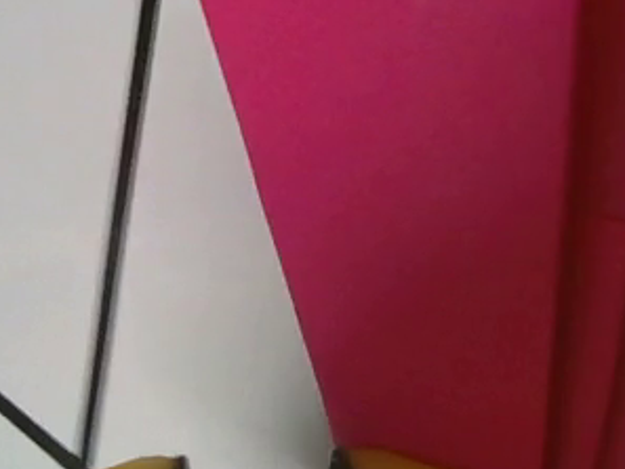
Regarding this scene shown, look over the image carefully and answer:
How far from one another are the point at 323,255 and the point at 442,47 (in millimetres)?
27

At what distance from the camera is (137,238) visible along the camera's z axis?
0.118 metres

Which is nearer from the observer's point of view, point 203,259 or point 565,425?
point 565,425

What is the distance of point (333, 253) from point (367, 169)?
0.010 metres

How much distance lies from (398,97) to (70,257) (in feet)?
0.218

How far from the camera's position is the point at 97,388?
128mm

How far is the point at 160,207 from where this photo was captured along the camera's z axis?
0.373ft

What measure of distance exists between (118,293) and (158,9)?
1.64 inches

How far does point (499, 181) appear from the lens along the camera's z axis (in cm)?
7.9

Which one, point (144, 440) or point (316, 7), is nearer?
point (316, 7)

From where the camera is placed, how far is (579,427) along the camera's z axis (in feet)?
0.263

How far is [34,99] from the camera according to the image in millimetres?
128

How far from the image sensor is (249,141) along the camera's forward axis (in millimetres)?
98

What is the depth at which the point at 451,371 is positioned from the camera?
0.280ft

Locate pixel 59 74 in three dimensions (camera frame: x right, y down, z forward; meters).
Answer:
(-0.039, -0.024, 0.124)

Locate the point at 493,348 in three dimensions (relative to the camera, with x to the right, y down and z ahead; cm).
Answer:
(1.7, 1.1, 8.2)

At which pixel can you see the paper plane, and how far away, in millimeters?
(413,55), 82 millimeters

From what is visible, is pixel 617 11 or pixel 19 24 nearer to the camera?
pixel 617 11
